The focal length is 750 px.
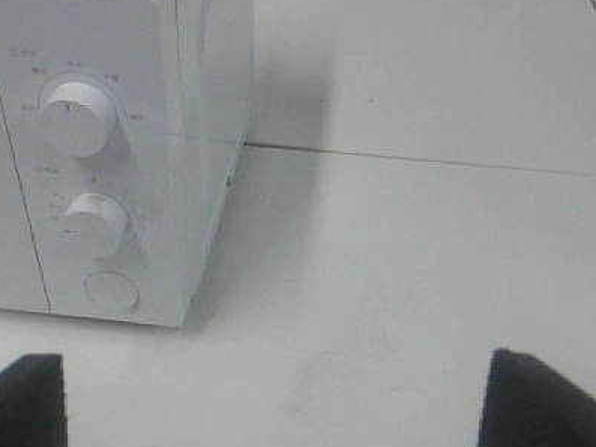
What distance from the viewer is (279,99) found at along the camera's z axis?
75.8 cm

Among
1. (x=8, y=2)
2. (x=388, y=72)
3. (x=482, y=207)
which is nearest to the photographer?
(x=8, y=2)

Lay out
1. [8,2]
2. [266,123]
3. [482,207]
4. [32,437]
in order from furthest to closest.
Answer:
[266,123] > [482,207] > [8,2] > [32,437]

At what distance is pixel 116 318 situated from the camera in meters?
0.51

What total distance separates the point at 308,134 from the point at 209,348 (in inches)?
10.77

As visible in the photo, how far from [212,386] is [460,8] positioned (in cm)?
63.5

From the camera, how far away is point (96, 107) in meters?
0.38

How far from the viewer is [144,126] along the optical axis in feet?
1.32

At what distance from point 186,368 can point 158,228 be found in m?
0.11

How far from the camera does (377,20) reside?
0.91m

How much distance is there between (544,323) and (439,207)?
138 mm

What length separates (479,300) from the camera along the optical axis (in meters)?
0.56

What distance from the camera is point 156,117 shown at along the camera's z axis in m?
0.40

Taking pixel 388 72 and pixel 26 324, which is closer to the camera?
pixel 26 324

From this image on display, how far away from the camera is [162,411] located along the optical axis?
1.547ft

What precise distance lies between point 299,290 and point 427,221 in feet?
0.44

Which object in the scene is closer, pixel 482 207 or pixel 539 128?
pixel 482 207

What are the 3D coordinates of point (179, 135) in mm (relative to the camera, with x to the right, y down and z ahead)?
(-68, -50, 427)

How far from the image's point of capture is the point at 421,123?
2.407ft

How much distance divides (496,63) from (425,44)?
8.2 cm

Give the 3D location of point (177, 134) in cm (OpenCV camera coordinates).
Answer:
(-6.8, -5.1, 42.3)

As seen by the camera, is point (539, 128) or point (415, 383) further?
point (539, 128)

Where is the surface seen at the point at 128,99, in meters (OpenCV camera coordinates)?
(-0.089, -0.065, 0.391)
